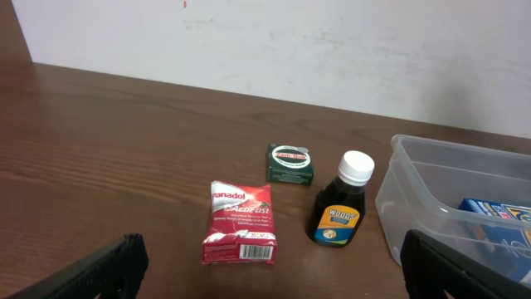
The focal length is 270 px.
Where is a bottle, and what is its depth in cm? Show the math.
Location: (338, 213)
Edge pixels: (320, 191), (364, 206)
Span in the image = sqrt((364 - 320)**2 + (206 - 191)**2) = 46 px
Actual span ~ 4.4 cm
Depth = focal length * actual span / span in the image = 270 * 4.4 / 46 = 25.8 cm
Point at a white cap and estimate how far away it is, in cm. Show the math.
Location: (357, 165)
Edge pixels: (350, 184), (361, 152)
Span in the image = sqrt((361 - 350)**2 + (184 - 152)**2) = 34 px
Actual span ~ 3.2 cm
Depth = focal length * actual span / span in the image = 270 * 3.2 / 34 = 25.4 cm
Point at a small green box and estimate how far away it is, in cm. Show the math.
Location: (290, 167)
Edge pixels: (268, 162), (312, 167)
Span in the image = sqrt((312 - 268)**2 + (167 - 162)**2) = 44 px
Actual span ~ 6.1 cm
Depth = focal length * actual span / span in the image = 270 * 6.1 / 44 = 37.4 cm
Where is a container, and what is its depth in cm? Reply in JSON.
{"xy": [441, 171], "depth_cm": 34.5}
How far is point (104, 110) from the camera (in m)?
0.475
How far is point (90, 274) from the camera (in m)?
0.068
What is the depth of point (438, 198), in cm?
37.1
